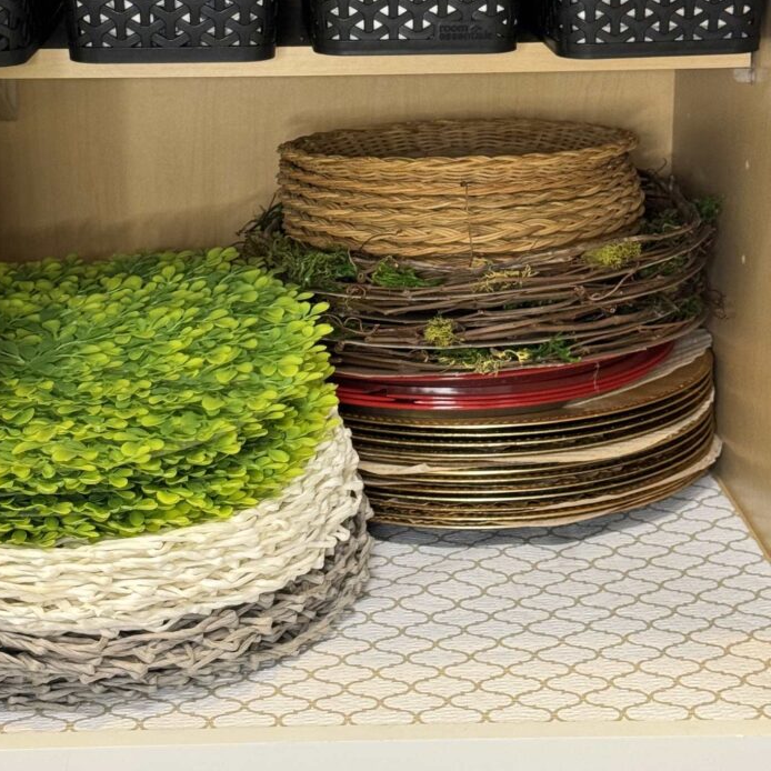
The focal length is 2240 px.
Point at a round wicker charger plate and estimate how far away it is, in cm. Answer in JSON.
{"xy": [460, 188], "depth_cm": 189.3}
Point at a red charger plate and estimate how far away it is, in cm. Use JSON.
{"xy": [502, 386], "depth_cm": 191.8}
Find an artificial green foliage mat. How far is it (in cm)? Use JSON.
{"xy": [134, 392], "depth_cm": 170.3}
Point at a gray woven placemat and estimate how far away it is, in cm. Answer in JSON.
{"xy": [172, 641], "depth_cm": 169.2}
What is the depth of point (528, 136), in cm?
210.5
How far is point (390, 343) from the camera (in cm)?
188.8
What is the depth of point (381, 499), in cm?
193.5
